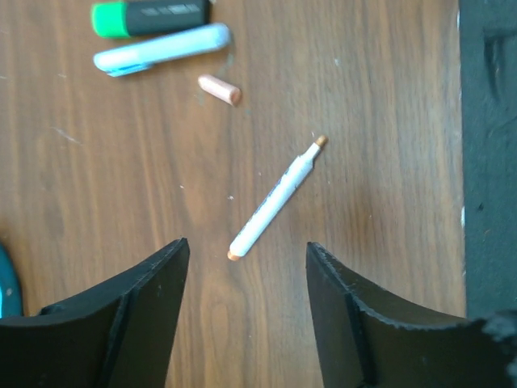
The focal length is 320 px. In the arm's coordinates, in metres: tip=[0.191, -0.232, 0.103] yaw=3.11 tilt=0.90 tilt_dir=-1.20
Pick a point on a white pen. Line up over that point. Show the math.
White pen: at (302, 166)
Where the gripper would land: (303, 227)
Gap right in the image ~ 0.001 m
Gap up in the image ~ 0.043 m
Image right, in the arm's axes = (cos(yaw), sin(yaw)) = (cos(3.11), sin(3.11)) = (-1.000, 0.032)
Image up, in the arm's axes = (-sin(yaw), cos(yaw)) = (-0.032, -1.000)
Move = gap right * image right + gap up * image up = 0.001 * (-1.000, 0.032) + 0.043 * (-0.032, -1.000) = (-0.002, -0.043) m
New position = tip + move = (0.191, -0.232) + (-0.002, -0.043) = (0.189, -0.275) m
Length of the move = sqrt((-0.002)**2 + (-0.043)**2) = 0.043 m
Already lined up (within 0.02 m)? 0.043 >= 0.02, so no
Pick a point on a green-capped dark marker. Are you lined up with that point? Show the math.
Green-capped dark marker: at (117, 19)
Where the gripper would land: (303, 227)
Gap right in the image ~ -0.148 m
Gap up in the image ~ 0.163 m
Image right, in the arm's axes = (cos(yaw), sin(yaw)) = (cos(3.11), sin(3.11)) = (-1.000, 0.032)
Image up, in the arm's axes = (-sin(yaw), cos(yaw)) = (-0.032, -1.000)
Move = gap right * image right + gap up * image up = -0.148 * (-1.000, 0.032) + 0.163 * (-0.032, -1.000) = (0.143, -0.168) m
New position = tip + move = (0.191, -0.232) + (0.143, -0.168) = (0.334, -0.400) m
Length of the move = sqrt(0.143**2 + (-0.168)**2) = 0.221 m
Lined up (within 0.02 m)? 0.221 >= 0.02, so no
